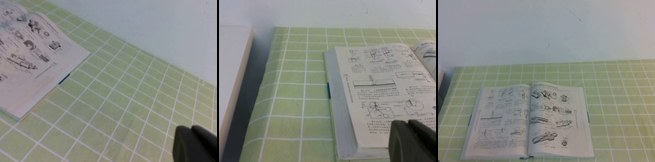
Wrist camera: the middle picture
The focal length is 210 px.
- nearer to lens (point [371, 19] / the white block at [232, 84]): The white block at [232, 84].
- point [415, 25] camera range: 58.1 centimeters.
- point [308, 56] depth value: 45.1 centimeters.
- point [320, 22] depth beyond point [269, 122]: 25.4 centimeters.
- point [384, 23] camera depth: 57.2 centimeters.
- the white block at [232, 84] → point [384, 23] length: 41.9 centimeters.
